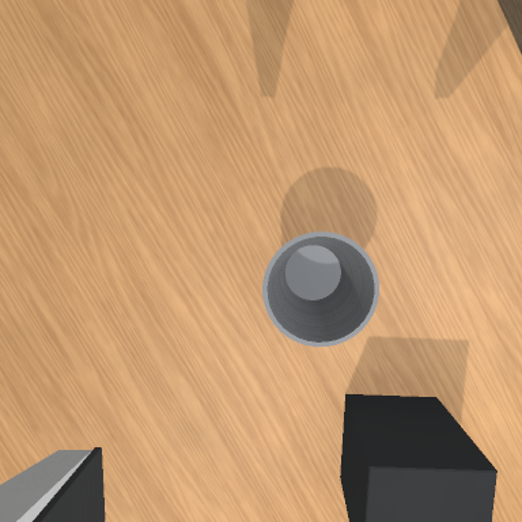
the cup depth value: 0.322 metres
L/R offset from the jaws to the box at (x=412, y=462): 0.065 metres to the right
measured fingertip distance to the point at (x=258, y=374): 0.252 metres
